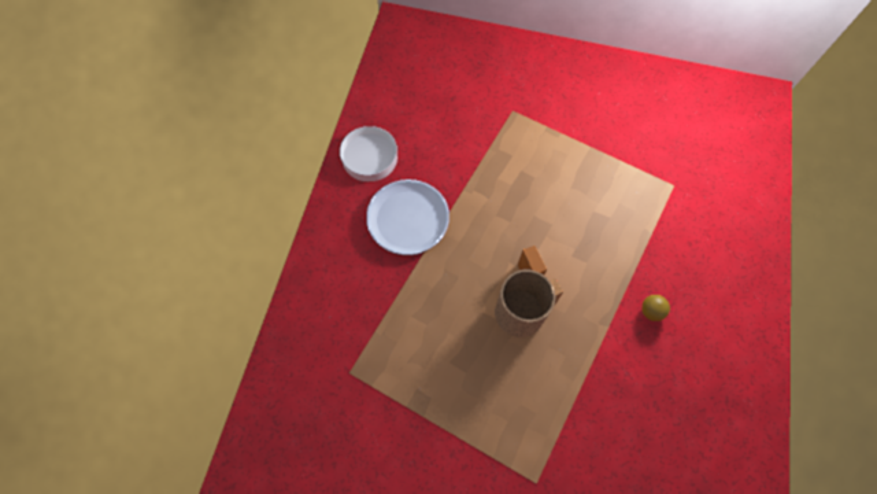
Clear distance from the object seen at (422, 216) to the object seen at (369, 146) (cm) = 3
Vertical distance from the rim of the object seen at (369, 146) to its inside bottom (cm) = 2
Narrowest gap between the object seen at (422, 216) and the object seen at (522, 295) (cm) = 14
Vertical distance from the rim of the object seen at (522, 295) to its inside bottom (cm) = 9
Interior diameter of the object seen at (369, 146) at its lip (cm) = 10
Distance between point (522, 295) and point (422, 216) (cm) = 22
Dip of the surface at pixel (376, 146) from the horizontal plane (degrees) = 0
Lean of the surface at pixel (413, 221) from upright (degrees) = 90
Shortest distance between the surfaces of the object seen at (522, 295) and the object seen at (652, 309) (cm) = 16
